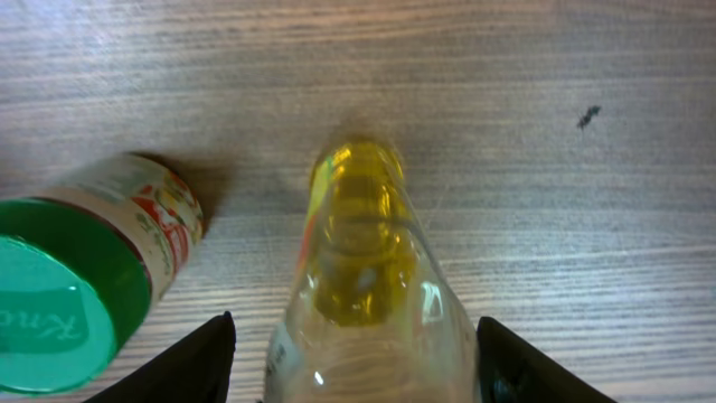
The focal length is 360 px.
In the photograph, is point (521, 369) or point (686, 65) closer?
point (521, 369)

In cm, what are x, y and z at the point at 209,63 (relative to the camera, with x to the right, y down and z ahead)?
(-6.6, -6.2, 16.4)

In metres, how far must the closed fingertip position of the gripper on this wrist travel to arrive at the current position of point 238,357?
0.169

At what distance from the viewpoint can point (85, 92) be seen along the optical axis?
0.548 ft

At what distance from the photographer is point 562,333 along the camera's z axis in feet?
0.752

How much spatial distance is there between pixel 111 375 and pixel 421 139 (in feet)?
0.813

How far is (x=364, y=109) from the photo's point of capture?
17.3cm

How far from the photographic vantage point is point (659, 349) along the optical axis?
0.237 m

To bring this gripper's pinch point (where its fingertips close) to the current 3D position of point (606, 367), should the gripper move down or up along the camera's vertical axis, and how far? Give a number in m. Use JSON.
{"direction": "down", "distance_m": 0.078}

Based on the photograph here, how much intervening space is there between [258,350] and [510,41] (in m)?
0.223

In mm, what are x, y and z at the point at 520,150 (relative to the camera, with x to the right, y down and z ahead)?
(84, -25, 182)

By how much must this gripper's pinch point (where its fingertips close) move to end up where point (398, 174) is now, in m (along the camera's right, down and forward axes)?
(0.023, -0.048, 0.088)

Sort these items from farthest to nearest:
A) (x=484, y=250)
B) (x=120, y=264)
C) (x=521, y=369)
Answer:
(x=484, y=250), (x=120, y=264), (x=521, y=369)

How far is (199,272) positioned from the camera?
8.11 inches

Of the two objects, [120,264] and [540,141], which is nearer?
[120,264]

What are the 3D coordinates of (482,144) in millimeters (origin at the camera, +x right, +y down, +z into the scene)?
(64, -28, 181)

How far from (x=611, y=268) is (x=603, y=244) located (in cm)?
1.8

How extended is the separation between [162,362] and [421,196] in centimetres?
14.6

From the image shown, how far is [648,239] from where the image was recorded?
0.668ft

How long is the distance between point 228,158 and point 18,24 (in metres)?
0.103

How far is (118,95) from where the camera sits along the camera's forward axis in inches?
6.62

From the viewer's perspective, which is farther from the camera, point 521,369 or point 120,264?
point 120,264

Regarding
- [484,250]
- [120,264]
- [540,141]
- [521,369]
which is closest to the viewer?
[521,369]

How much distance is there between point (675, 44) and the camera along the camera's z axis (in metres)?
0.165

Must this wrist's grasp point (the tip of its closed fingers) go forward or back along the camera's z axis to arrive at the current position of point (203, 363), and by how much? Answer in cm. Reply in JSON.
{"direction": "back", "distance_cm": 1.9}

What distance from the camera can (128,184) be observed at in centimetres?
14.8

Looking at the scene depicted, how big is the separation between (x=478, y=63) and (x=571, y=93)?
0.159ft
